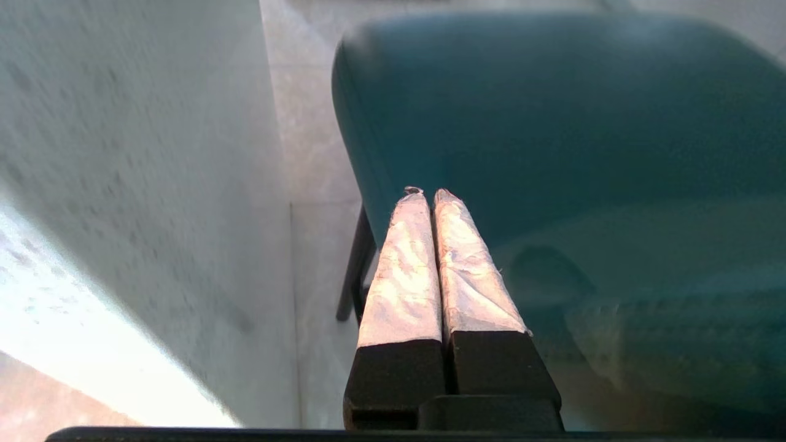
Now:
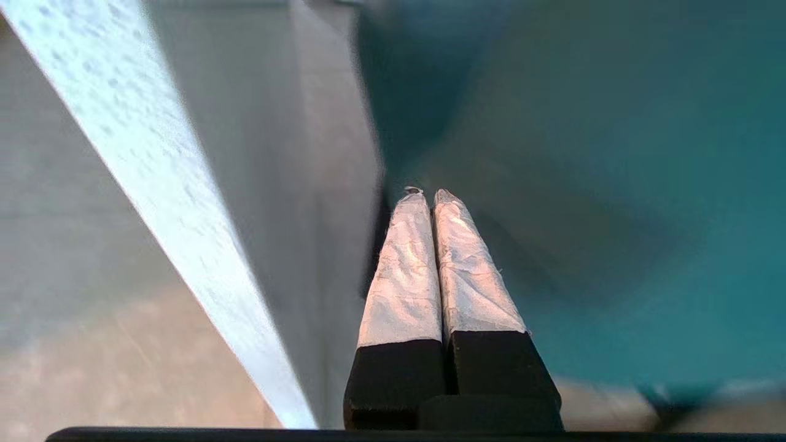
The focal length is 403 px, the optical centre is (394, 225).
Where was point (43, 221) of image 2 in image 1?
out of view
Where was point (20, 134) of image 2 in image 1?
out of view
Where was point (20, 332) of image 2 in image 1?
out of view
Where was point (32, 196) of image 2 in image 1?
out of view
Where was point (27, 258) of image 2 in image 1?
out of view
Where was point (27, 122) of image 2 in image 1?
out of view
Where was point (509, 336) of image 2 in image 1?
on the gripper
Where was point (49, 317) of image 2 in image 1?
out of view
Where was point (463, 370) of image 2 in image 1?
on the gripper
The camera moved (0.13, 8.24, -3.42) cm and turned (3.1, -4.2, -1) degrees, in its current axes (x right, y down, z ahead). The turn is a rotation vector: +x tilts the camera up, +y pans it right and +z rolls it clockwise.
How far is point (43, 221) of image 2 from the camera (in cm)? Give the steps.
Match in image 1: out of view, so can't triangulate
Estimated depth: about 95.0 cm
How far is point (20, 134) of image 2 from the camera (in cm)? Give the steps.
Match in image 1: out of view, so can't triangulate
Estimated depth: about 114.0 cm
